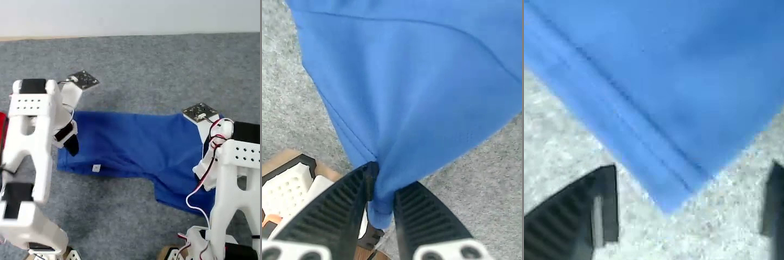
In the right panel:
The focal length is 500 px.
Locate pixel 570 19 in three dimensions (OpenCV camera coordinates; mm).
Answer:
(-30, -39, 174)

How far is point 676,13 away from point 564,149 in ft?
0.235

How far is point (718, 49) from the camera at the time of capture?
0.180 metres

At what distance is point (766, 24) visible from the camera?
0.177 m

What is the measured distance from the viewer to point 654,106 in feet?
0.626

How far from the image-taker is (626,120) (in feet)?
0.630

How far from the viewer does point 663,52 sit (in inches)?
7.12

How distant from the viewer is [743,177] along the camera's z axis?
0.695 ft

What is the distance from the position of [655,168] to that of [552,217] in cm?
9.3

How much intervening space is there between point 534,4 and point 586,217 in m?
0.090

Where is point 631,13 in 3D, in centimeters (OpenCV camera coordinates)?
(-0.8, -4.1, 17.4)

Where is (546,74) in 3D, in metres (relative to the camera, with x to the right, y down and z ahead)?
(-0.040, -0.021, 0.184)

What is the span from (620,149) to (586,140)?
1.5 centimetres

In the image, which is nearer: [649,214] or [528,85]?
[528,85]

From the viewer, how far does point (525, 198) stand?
212 mm

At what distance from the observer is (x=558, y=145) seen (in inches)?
7.90

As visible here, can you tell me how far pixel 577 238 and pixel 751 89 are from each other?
0.344 feet

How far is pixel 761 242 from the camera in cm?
22.7

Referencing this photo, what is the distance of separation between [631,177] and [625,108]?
3.5cm
